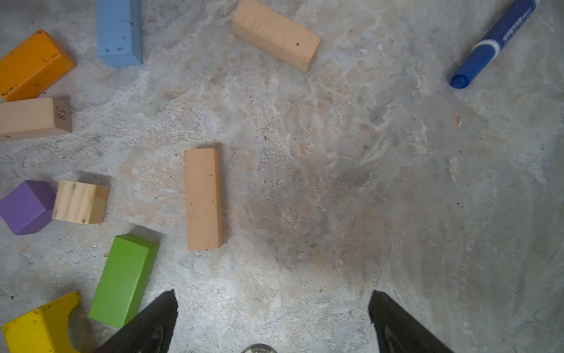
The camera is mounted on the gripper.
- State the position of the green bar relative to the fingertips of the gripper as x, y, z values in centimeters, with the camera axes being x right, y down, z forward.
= (-11.5, 2.2, 5.8)
